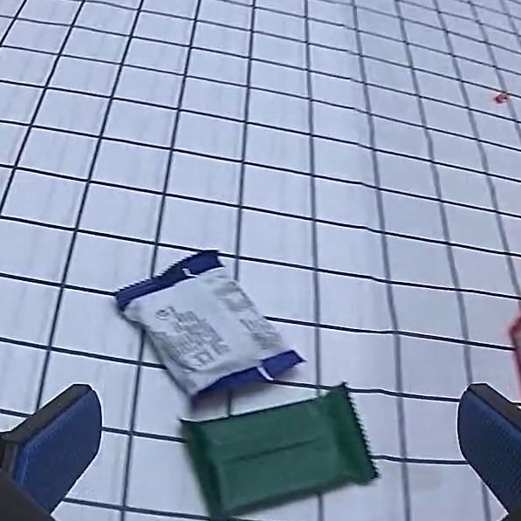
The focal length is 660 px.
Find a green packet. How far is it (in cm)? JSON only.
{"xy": [298, 449], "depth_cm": 31.2}
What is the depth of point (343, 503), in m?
0.310
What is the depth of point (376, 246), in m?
0.418
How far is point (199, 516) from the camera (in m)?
0.288
